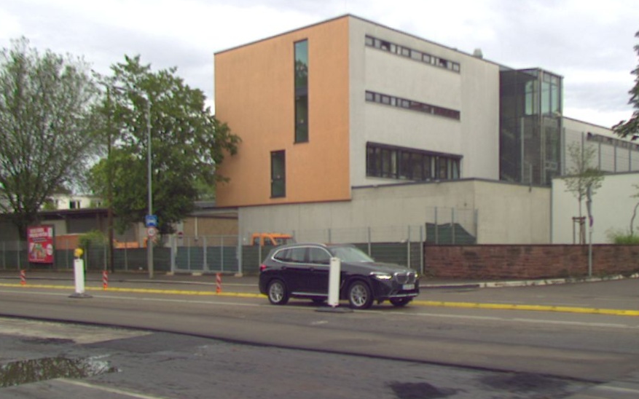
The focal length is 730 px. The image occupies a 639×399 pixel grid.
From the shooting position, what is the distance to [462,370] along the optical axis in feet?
30.9

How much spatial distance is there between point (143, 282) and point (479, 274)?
1998 cm

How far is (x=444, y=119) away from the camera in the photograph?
47910 mm

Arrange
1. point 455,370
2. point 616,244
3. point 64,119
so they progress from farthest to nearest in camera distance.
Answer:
point 64,119 → point 616,244 → point 455,370

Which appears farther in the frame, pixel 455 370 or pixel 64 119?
pixel 64 119

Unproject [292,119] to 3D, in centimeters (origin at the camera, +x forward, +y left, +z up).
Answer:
(4430, 162, 469)

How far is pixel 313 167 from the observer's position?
4286 centimetres

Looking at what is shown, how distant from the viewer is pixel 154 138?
44.6 metres

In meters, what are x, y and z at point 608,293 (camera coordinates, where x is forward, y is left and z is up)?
(24.79, -9.98, -3.17)

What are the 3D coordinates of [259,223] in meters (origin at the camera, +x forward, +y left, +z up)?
(46.33, 3.85, -1.51)

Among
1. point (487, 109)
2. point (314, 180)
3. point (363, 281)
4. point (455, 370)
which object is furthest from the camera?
point (487, 109)

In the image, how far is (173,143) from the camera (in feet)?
150

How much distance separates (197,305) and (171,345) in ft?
27.7

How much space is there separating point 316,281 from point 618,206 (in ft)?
83.2

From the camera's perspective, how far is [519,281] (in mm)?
28744

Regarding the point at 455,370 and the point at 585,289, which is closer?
the point at 455,370

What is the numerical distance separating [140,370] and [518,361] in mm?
5201

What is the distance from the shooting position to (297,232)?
144ft

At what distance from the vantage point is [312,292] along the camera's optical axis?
18688 millimetres

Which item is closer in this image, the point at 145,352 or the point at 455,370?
the point at 455,370

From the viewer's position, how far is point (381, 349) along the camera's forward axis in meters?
11.2

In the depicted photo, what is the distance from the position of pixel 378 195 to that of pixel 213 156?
13493 millimetres

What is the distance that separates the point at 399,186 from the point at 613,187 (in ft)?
37.3
